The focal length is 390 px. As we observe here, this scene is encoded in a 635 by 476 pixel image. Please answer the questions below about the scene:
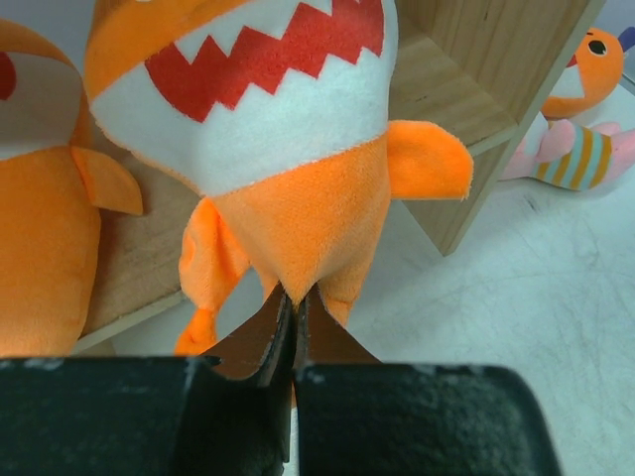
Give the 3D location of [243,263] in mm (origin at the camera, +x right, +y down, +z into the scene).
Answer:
(-28, 8, 153)

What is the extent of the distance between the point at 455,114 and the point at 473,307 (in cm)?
23.3

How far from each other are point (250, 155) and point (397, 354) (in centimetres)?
32.7

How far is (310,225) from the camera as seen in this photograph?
126 millimetres

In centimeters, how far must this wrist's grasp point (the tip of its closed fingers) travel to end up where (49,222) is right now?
12.5

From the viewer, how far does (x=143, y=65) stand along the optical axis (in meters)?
0.124

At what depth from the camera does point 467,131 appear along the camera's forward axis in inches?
9.85

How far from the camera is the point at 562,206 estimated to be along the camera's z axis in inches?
18.11

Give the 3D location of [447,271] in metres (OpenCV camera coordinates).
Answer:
(0.148, 0.032, 0.434)

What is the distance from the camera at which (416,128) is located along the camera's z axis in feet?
0.507

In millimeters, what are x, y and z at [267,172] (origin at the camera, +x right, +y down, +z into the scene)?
(-15, -22, 124)

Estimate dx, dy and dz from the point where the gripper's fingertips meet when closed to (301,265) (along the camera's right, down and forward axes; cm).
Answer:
(0.0, -1.0, -2.3)

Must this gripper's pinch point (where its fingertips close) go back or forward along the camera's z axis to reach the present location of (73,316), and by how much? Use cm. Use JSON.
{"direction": "forward", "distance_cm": 3.6}

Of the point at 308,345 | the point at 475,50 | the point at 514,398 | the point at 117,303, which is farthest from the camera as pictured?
the point at 475,50

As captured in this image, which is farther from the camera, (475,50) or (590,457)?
(590,457)

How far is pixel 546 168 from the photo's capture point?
1.422ft

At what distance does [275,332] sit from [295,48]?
8.2 cm

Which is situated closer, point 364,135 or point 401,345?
point 364,135

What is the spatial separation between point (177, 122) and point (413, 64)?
0.210 meters

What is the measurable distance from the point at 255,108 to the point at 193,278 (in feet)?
0.230

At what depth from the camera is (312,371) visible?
0.108ft

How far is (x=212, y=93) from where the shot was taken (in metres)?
0.121

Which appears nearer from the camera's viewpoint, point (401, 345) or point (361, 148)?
point (361, 148)

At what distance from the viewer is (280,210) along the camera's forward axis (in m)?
0.126

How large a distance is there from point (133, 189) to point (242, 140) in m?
0.133

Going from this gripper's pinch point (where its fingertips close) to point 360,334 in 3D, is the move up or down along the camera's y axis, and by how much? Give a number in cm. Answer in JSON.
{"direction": "down", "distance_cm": 8.0}

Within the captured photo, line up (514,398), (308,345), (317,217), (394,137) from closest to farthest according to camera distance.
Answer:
1. (514,398)
2. (308,345)
3. (317,217)
4. (394,137)
